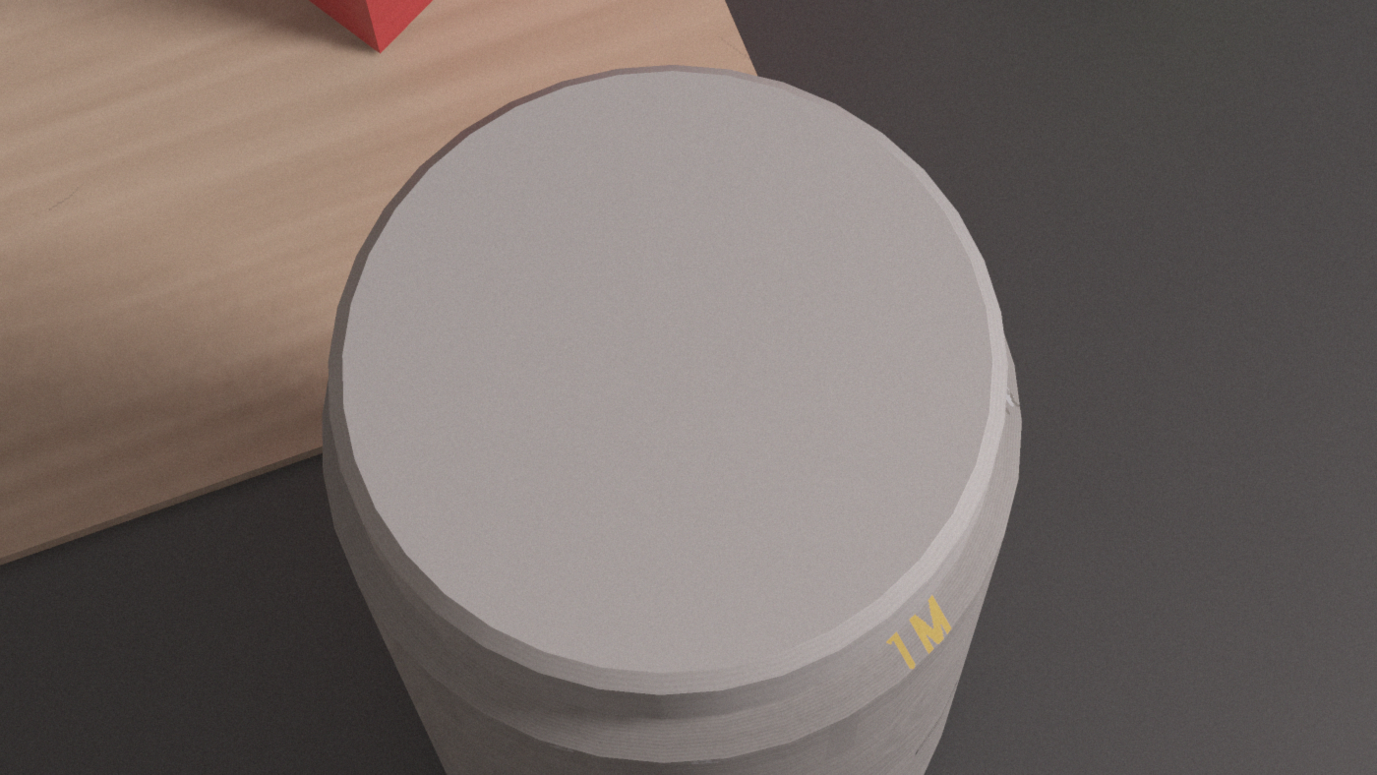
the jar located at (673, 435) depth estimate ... 292 mm
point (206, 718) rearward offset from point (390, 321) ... 113 mm
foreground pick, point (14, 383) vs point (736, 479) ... Point (736, 479)
